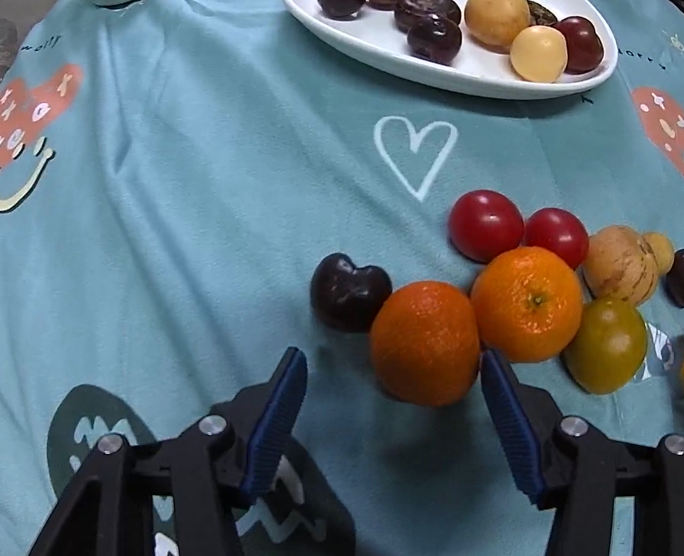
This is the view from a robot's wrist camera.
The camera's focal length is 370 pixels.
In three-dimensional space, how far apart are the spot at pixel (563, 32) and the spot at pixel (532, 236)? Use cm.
15.3cm
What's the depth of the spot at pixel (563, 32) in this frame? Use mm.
167mm
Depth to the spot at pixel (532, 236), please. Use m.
0.144m
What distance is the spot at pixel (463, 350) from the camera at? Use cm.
11.4cm
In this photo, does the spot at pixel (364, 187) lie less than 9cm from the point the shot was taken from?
no
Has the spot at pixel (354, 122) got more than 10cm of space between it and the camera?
yes
